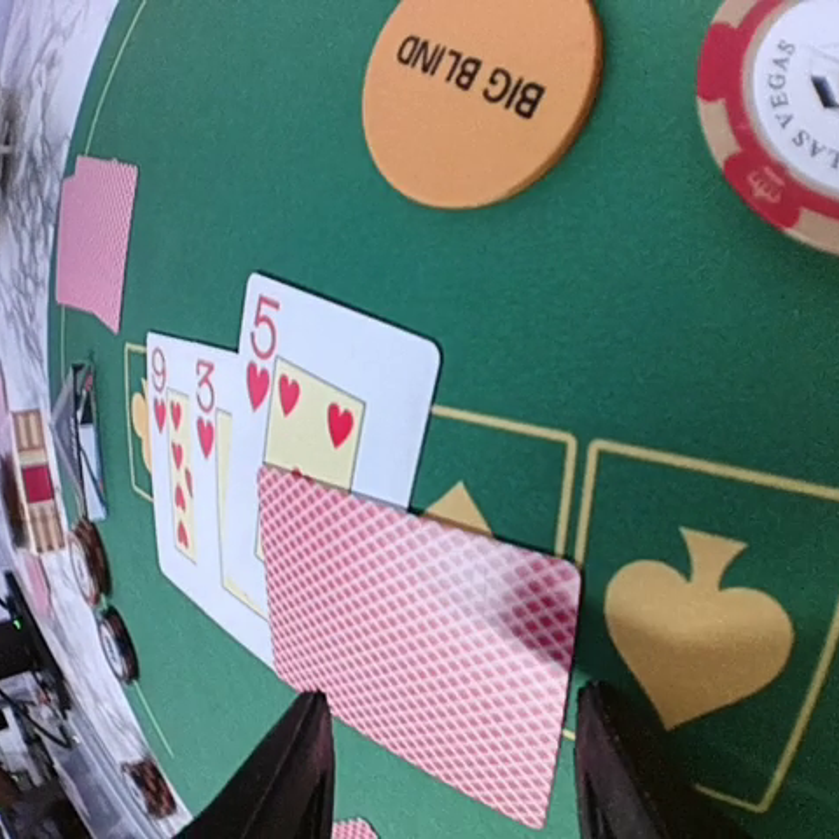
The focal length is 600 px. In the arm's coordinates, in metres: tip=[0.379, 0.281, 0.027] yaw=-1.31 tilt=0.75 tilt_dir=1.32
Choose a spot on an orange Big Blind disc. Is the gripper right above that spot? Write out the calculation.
Orange Big Blind disc: at (481, 86)
Where the gripper would land: (505, 683)
Gap right in the picture ≈ 0.000 m
Gap up in the picture ≈ 0.106 m
Picture right, in the arm's axes = (cos(yaw), sin(yaw)) = (cos(-1.31), sin(-1.31)) = (0.258, -0.966)
Picture up, in the arm's axes = (-sin(yaw), cos(yaw)) = (0.966, 0.258)
Move = gap right * picture right + gap up * picture up = 0.000 * (0.258, -0.966) + 0.106 * (0.966, 0.258) = (0.102, 0.027) m
Target = tip + move = (0.379, 0.281) + (0.102, 0.027) = (0.481, 0.308) m
Distance to move = sqrt(0.102^2 + 0.027^2) = 0.106 m
Lined up (within 0.02 m)? 0.106 >= 0.02, so no
